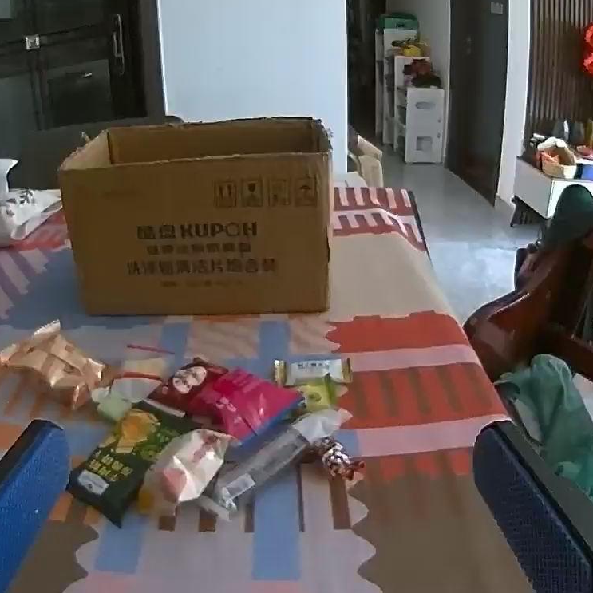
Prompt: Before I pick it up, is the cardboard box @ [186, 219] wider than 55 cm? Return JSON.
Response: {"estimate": false}

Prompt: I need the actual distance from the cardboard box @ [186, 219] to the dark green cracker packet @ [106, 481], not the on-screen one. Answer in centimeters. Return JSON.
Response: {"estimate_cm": 21.8}

